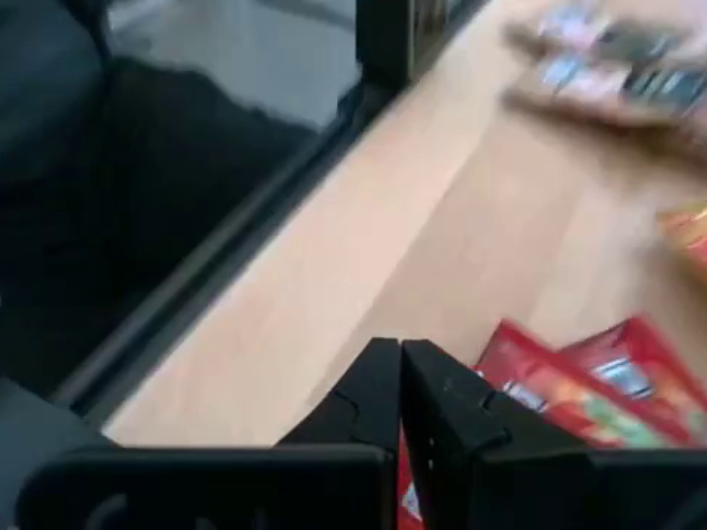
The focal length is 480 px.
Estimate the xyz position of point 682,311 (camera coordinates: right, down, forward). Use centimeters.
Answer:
(10.6, 1.5, 15.4)

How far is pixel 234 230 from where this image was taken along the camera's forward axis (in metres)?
0.17

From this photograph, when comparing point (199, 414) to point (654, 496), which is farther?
point (199, 414)

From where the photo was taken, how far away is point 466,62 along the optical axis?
240mm

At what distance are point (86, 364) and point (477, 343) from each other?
11.7 cm

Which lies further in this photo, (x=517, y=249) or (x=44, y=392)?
(x=517, y=249)

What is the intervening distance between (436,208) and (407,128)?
48mm

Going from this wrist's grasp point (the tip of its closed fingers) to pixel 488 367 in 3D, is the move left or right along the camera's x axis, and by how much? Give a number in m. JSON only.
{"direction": "right", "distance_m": 0.027}

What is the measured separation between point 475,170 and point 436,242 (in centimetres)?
4.3

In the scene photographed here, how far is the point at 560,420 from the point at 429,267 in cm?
6.3

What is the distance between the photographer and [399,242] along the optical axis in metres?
0.17

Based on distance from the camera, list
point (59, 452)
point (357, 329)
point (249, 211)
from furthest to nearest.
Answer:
point (249, 211) → point (357, 329) → point (59, 452)

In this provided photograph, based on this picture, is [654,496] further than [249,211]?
No

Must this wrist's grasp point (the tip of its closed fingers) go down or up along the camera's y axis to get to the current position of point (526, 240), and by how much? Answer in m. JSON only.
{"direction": "up", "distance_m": 0.028}

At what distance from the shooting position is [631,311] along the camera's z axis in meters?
0.15

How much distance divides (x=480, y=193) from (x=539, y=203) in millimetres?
22

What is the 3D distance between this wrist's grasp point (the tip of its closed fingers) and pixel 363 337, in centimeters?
3.8

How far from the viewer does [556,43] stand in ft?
0.79

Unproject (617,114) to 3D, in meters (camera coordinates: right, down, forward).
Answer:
(0.111, -0.063, 0.200)

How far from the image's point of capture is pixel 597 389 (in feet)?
0.41

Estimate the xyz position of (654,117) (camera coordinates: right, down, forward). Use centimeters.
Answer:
(12.3, -6.0, 19.4)

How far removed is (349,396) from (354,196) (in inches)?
4.64

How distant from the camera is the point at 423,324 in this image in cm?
14.9

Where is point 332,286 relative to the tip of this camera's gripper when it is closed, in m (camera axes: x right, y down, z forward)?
(-0.017, -0.012, 0.049)

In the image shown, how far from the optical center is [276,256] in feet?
0.54

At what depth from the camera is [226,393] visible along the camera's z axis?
0.443 ft

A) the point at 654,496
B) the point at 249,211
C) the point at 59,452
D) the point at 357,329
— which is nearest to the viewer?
the point at 654,496
